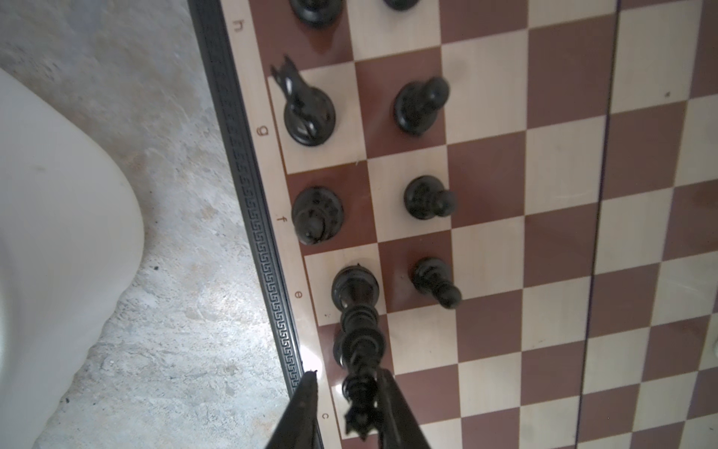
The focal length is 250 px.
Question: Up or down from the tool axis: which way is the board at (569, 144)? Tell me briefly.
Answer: It's up.

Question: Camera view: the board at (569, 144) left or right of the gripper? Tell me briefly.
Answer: Looks like right.

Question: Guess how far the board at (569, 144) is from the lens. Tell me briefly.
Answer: I'd say 3.9 inches.

